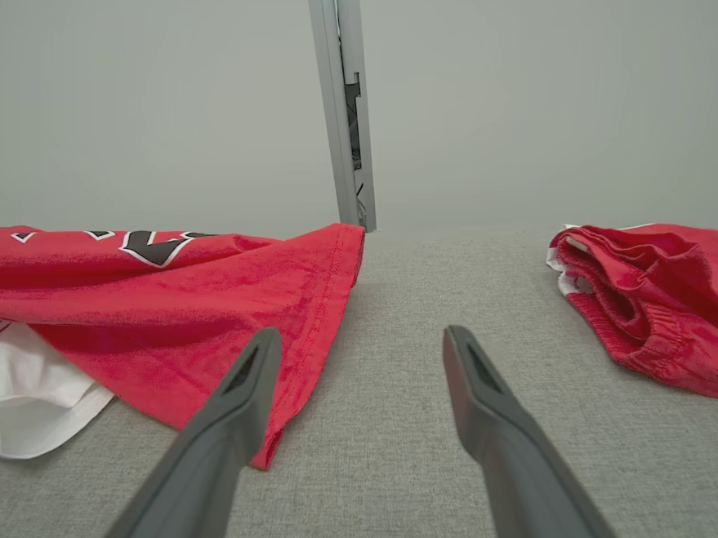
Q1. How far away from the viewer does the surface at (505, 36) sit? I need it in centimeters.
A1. 60.6 centimeters

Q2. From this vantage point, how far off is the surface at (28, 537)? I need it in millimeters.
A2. 163 millimeters

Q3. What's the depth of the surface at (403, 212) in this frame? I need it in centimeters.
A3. 74.9 centimeters

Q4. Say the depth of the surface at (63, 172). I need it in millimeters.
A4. 738 millimeters

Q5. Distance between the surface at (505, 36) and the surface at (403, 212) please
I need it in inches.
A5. 11.9 inches

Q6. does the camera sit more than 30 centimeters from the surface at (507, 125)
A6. yep

